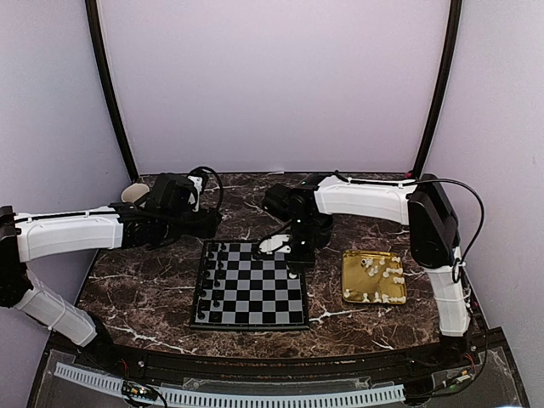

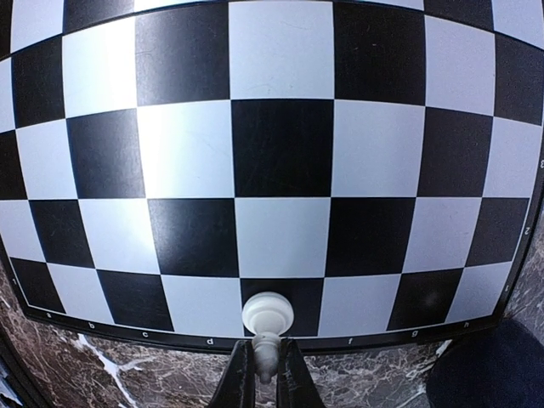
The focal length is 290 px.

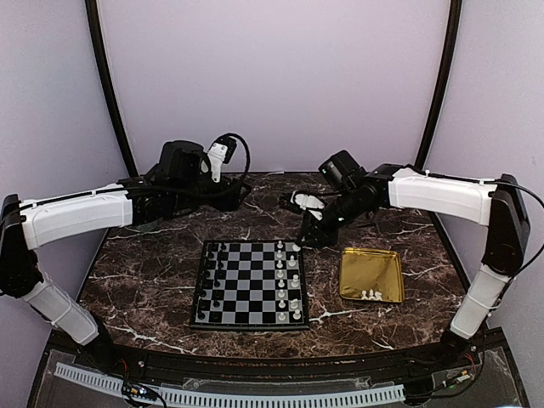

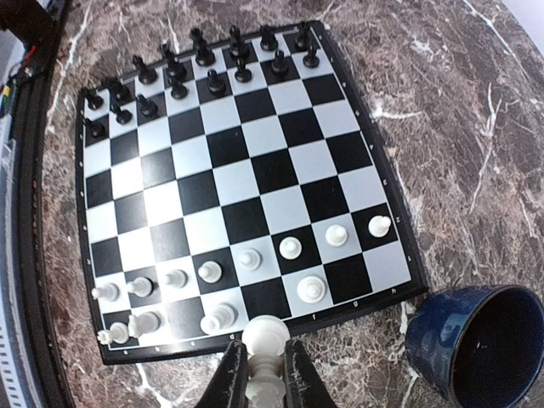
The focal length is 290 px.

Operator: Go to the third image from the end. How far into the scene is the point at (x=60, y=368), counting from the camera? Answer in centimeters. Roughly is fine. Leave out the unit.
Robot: 17
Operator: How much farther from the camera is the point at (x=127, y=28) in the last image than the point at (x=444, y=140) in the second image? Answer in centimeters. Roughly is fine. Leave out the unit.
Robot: 22
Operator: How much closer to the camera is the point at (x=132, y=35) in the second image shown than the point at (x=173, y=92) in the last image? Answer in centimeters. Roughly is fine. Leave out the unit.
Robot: 17
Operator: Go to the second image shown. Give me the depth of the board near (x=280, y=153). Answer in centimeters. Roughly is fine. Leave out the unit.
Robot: 9
